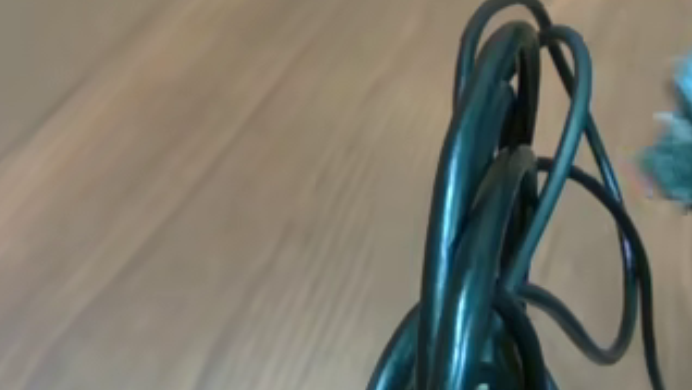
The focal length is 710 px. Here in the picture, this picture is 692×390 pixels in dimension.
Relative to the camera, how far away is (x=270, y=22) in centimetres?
71.6

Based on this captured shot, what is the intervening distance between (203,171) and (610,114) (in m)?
0.34

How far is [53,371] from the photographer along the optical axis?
48.7 cm

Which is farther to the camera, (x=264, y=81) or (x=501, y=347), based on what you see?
(x=264, y=81)

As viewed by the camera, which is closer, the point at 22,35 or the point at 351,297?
the point at 351,297

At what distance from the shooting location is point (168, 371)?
477 millimetres

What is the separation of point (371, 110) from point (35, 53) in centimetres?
28.3

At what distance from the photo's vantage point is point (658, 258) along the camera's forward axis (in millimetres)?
485

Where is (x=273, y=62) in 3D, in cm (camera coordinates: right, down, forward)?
(-6.6, -12.4, 67.4)

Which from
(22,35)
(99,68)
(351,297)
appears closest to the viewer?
(351,297)

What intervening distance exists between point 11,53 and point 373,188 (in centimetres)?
31.2

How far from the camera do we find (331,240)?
53.1 centimetres

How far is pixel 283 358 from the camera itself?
0.47 m

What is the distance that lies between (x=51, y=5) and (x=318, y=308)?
1.170ft

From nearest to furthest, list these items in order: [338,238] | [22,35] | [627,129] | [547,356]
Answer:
1. [547,356]
2. [338,238]
3. [627,129]
4. [22,35]

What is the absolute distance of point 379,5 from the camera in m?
0.72

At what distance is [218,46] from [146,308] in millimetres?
287

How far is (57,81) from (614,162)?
0.48 meters

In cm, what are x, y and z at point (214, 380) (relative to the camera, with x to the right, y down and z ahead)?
(-8.2, 11.8, 46.8)

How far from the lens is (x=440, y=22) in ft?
2.27

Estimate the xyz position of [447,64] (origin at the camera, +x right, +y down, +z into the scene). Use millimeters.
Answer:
(94, -121, 648)

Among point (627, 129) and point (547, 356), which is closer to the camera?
point (547, 356)

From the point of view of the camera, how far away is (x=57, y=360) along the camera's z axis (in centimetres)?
49.3
